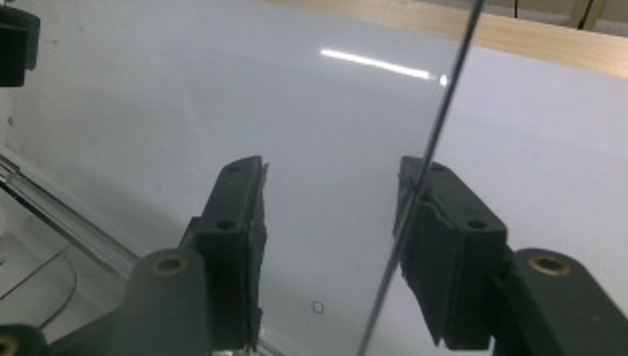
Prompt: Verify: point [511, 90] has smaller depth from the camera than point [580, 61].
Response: yes

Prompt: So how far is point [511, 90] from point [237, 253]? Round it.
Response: 0.24 metres

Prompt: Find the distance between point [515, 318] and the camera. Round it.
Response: 0.06 metres

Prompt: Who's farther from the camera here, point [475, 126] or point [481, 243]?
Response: point [475, 126]

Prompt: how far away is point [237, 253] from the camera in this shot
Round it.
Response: 0.07 metres

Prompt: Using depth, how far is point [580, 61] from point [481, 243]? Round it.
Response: 0.32 metres

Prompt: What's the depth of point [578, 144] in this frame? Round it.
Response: 0.23 metres

